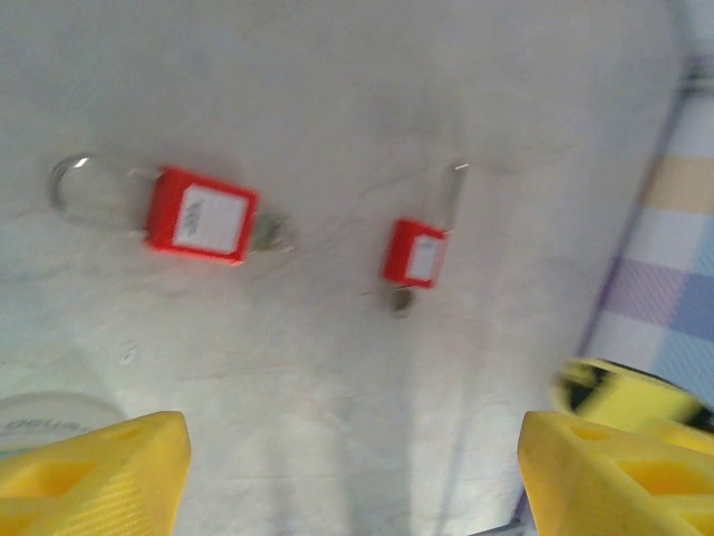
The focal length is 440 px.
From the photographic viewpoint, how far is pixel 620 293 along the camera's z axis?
67.5 cm

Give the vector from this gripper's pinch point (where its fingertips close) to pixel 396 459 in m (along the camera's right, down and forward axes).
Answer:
(0.041, 0.137, 0.302)

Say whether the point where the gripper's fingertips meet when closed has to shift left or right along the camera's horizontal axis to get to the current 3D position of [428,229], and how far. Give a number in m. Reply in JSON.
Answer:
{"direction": "right", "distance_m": 0.055}

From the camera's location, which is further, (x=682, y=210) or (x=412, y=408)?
(x=682, y=210)

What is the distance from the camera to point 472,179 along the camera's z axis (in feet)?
1.19

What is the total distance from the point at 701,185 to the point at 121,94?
0.77 m

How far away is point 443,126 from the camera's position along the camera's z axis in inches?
12.77

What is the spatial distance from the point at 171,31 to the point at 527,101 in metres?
0.31

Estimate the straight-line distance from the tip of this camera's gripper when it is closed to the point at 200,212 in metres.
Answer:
0.15

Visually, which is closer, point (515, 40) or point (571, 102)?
point (515, 40)

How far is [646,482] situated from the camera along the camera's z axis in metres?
0.07

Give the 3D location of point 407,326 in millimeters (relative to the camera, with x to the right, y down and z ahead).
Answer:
(46, 46, 357)

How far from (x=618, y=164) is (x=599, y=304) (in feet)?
0.78

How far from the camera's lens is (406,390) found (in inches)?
14.86

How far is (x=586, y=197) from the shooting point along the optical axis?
20.29 inches

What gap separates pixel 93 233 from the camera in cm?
19.5

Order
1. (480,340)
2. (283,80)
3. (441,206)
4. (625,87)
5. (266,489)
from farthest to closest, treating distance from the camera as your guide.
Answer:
(625,87) > (480,340) > (441,206) > (266,489) > (283,80)

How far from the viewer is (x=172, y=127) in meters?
0.20

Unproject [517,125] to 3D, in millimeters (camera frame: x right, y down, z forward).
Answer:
(147, -127, 386)

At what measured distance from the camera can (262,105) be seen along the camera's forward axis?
0.23 m

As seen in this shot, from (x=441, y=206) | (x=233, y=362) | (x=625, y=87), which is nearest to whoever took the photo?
(x=233, y=362)

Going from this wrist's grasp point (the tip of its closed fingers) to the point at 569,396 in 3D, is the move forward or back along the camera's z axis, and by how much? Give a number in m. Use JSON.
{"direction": "forward", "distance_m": 0.100}

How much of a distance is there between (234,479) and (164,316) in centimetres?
12.7

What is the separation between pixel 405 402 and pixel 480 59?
0.28 meters

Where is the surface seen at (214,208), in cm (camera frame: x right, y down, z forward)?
(-6.5, -2.9, 21.1)

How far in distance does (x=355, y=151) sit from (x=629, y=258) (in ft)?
1.95

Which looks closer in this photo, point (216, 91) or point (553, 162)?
point (216, 91)
